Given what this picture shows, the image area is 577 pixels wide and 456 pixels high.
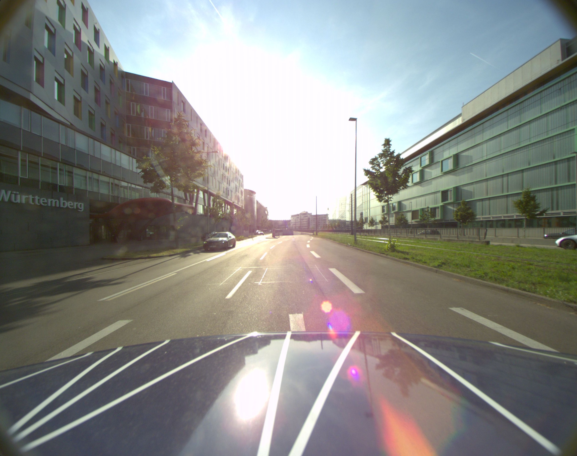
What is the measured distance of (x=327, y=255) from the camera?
1216cm

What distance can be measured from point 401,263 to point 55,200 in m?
26.7

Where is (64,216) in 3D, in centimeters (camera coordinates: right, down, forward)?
(-2020, -127, 1819)

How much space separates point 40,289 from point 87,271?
9.17 ft

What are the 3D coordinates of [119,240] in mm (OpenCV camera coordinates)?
(-24017, 1445, 28670)

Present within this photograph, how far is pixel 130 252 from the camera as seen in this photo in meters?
16.1

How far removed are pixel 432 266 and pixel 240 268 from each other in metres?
7.75

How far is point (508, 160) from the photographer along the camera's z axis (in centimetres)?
3434

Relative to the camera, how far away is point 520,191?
32512 millimetres

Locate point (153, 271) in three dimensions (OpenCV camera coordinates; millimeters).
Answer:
(-5955, 1792, 8848)

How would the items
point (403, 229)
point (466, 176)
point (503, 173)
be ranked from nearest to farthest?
1. point (403, 229)
2. point (503, 173)
3. point (466, 176)

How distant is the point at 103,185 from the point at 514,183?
59.6 meters

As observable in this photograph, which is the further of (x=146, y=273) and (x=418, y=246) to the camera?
(x=418, y=246)

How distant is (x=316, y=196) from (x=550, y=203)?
36.4 metres

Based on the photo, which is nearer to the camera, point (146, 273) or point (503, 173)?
point (146, 273)

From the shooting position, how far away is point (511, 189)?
33909 millimetres

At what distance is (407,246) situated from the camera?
1645 cm

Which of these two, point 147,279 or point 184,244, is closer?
point 147,279

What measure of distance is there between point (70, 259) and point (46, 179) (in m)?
12.6

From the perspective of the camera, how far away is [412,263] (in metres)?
8.38

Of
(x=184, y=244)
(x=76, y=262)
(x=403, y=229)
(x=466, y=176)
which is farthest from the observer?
(x=466, y=176)

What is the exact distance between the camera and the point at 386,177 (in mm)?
10604

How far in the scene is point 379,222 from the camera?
237 feet
